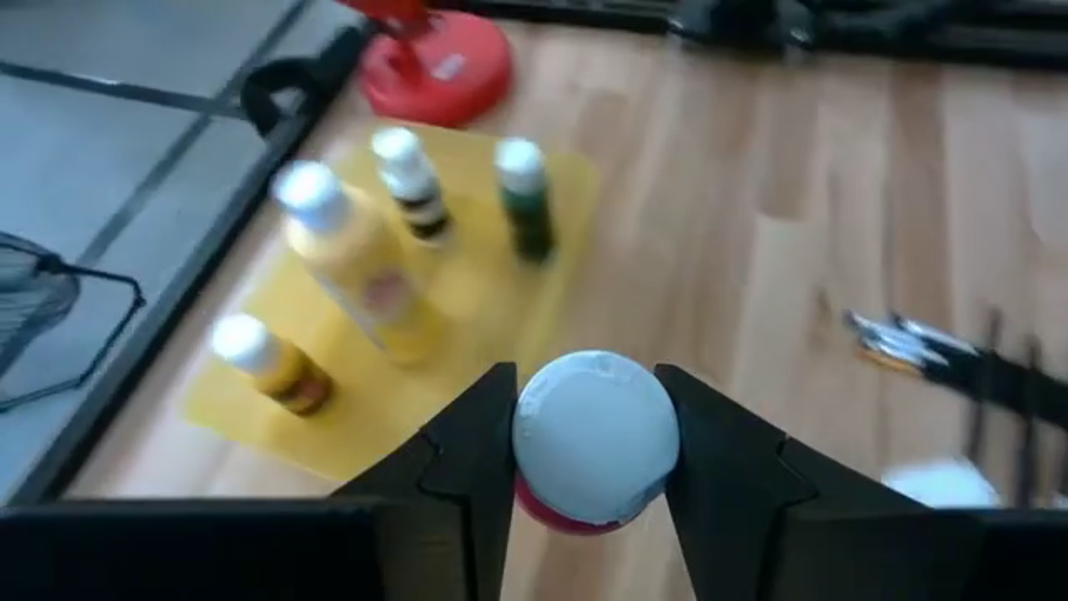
<question>Of the two objects the small yellow bottle at pixel (287, 376) and the big yellow bottle at pixel (339, 232), which is shorter lengthwise in real life?</question>
<answer>small yellow bottle</answer>
<question>In the wrist camera's frame, what's the left/right, up/down and forward/back translation from the big yellow bottle at pixel (339, 232) to the small yellow bottle at pixel (287, 376)? Report lengths in centimeters.</question>
<answer>left: 4.8, down: 7.7, forward: 4.7</answer>
